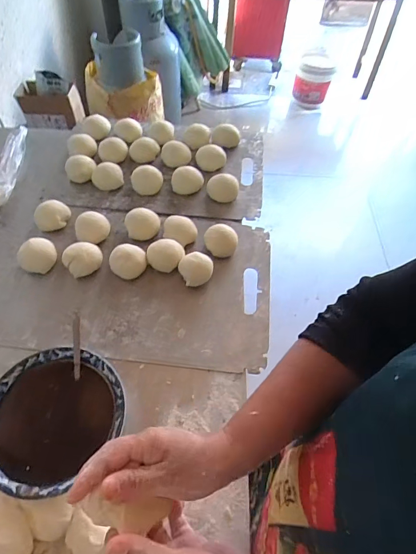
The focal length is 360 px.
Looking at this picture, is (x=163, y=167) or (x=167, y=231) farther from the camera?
(x=163, y=167)

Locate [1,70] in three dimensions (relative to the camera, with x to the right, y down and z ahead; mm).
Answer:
(-685, -685, 1204)

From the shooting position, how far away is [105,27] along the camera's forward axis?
5.965 feet

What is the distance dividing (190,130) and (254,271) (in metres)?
0.375

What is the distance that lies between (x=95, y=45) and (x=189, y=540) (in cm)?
155.5

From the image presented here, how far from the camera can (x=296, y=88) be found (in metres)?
2.601

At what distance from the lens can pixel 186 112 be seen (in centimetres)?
238.1

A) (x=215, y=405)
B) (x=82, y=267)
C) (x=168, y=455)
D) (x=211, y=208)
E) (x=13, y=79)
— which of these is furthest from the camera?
(x=13, y=79)

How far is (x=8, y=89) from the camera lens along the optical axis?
1.228m

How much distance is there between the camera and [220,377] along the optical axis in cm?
53.5

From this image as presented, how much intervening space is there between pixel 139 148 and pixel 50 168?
0.642 ft

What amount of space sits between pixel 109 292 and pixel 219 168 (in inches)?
14.83

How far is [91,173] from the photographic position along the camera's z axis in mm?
751

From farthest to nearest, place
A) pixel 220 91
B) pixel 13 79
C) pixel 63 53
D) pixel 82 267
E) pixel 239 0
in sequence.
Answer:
pixel 220 91, pixel 239 0, pixel 63 53, pixel 13 79, pixel 82 267

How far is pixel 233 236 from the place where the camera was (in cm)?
65.0

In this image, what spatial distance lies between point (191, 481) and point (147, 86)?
1506mm

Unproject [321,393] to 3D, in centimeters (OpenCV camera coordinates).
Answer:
(10.4, 10.7, 33.3)

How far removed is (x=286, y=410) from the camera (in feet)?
1.090

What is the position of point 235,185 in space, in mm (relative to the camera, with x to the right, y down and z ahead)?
(56, -184, 735)

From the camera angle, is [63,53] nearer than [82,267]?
No

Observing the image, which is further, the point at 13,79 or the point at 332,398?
the point at 13,79

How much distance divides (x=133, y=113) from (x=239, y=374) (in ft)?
4.340

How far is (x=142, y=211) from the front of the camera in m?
0.666
